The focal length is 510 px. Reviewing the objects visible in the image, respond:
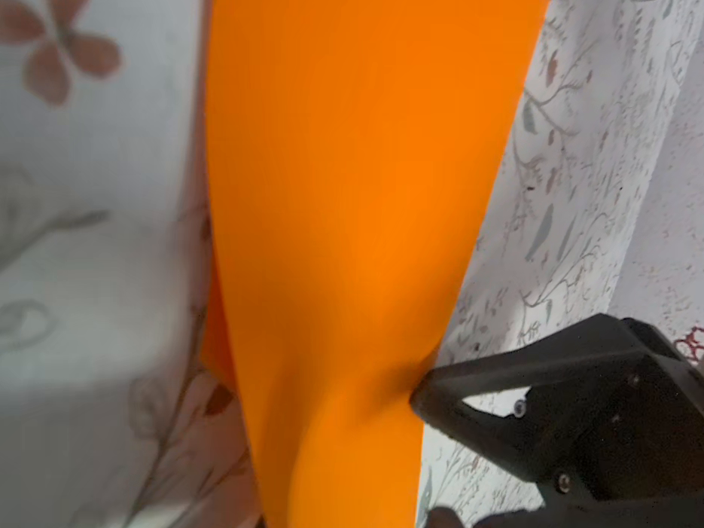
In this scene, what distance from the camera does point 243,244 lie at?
77 mm

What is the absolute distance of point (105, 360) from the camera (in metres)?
0.07

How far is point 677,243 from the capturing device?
0.64 m

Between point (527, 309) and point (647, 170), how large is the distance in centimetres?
37.2

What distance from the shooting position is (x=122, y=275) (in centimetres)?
6.4

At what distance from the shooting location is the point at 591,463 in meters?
0.18

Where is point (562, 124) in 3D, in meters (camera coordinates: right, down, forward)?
(0.087, -0.054, 0.206)

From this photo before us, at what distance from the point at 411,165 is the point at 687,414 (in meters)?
0.12

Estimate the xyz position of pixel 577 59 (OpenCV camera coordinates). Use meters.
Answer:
(0.089, -0.076, 0.195)

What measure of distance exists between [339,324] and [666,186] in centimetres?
67.9

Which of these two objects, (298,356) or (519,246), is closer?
(298,356)

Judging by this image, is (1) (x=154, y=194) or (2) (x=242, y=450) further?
(2) (x=242, y=450)

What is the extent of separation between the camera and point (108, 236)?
61mm

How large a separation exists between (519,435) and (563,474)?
0.075 ft

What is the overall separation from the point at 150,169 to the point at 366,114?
40mm

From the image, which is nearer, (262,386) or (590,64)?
(262,386)

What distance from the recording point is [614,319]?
177 mm

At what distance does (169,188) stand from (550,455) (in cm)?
17.0

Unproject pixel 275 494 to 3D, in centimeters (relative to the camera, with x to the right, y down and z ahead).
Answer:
(-1.4, 4.0, 9.5)

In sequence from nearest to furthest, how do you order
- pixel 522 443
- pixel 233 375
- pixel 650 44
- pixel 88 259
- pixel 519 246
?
pixel 88 259, pixel 233 375, pixel 522 443, pixel 519 246, pixel 650 44

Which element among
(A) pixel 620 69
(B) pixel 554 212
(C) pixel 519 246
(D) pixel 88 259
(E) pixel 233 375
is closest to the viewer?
(D) pixel 88 259

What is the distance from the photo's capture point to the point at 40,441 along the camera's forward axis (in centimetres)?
6.2

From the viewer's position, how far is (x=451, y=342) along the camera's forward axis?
174 mm
